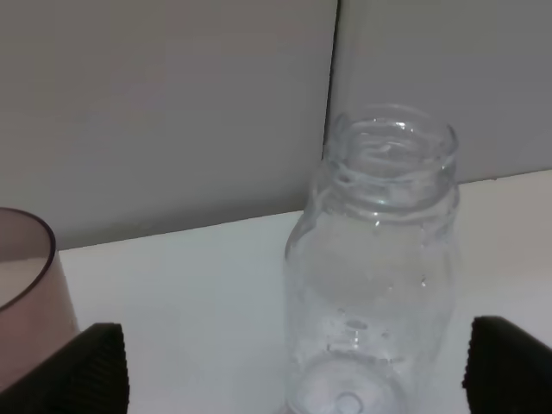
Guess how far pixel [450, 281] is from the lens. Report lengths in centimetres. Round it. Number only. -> 35
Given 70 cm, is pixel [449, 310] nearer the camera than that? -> yes
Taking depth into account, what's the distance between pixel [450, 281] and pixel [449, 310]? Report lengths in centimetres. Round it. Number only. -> 3
